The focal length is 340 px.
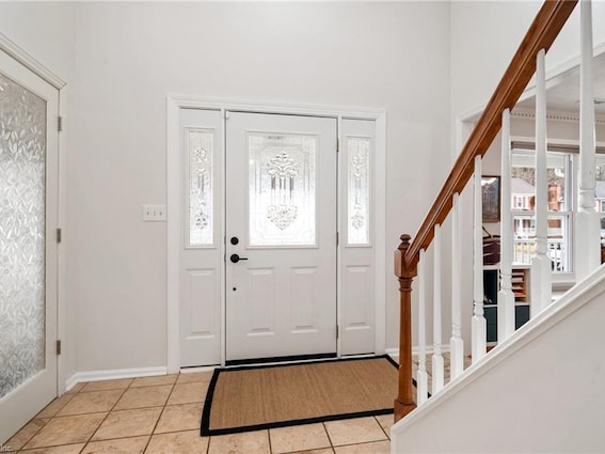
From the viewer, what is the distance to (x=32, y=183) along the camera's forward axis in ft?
6.93

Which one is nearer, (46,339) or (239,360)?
(46,339)

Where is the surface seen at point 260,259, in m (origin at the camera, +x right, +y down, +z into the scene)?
(-0.34, 0.26, 2.75)

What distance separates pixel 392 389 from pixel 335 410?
0.47m

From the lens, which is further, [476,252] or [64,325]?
[64,325]

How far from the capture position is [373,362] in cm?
272

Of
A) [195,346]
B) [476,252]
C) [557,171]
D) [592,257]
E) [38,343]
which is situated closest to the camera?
[592,257]

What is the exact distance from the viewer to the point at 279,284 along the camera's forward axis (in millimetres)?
2781

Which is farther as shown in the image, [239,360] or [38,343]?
[239,360]

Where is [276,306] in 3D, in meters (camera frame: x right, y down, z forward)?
(-0.21, 0.65, 2.78)

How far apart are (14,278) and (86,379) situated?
1009 mm

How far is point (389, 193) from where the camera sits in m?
2.90

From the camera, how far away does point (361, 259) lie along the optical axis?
288 cm

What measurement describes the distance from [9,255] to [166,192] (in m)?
1.00

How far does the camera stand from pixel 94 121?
2.54 meters

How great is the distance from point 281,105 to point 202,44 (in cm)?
75

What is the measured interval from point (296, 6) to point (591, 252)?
2862mm

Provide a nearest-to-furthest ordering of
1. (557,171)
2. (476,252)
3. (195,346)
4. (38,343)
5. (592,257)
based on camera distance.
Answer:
1. (592,257)
2. (476,252)
3. (38,343)
4. (195,346)
5. (557,171)

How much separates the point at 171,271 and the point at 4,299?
0.96 meters

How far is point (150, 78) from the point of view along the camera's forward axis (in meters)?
2.61

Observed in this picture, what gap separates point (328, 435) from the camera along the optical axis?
5.96ft

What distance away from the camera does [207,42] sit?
2.67 m

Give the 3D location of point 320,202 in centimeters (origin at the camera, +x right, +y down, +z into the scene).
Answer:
(16, -21, 282)
